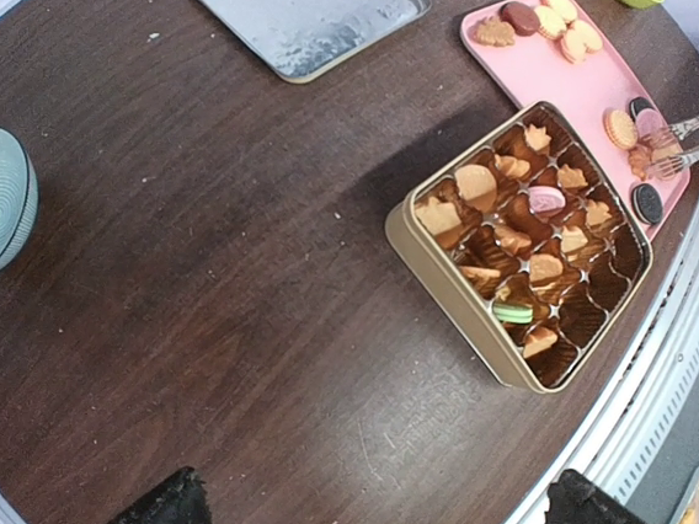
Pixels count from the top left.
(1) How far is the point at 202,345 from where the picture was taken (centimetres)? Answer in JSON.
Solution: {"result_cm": 27.9}
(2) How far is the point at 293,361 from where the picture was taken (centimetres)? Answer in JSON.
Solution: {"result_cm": 28.9}
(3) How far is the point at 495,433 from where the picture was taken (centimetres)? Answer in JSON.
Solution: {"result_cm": 30.9}
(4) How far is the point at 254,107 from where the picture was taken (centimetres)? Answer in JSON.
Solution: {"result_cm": 31.5}
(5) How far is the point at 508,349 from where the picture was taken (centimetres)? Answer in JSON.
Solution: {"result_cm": 26.6}
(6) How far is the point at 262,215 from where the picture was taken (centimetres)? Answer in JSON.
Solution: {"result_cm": 30.2}
